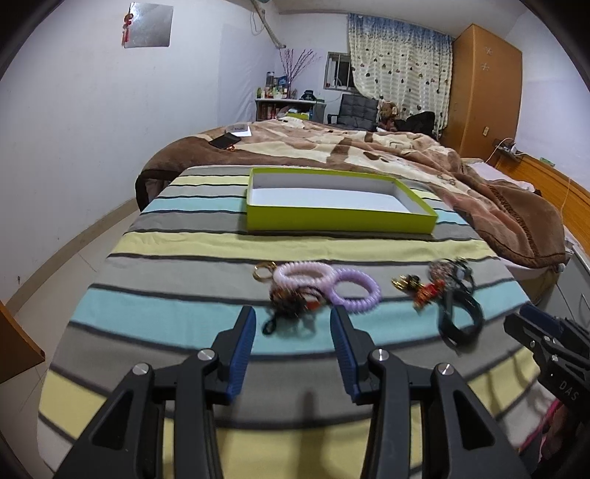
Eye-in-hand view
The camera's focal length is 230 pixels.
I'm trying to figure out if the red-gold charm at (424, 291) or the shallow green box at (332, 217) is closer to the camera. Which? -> The red-gold charm is closer to the camera.
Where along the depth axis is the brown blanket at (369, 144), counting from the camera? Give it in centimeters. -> The brown blanket at (369, 144) sits about 108.1 cm away.
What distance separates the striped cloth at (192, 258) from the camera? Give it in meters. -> It's roughly 0.220 m from the lens.
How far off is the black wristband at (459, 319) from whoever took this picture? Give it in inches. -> The camera is 6.9 in from the black wristband at (459, 319).
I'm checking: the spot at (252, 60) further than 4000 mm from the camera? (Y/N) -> N
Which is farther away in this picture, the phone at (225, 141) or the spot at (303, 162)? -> My answer is the phone at (225, 141).
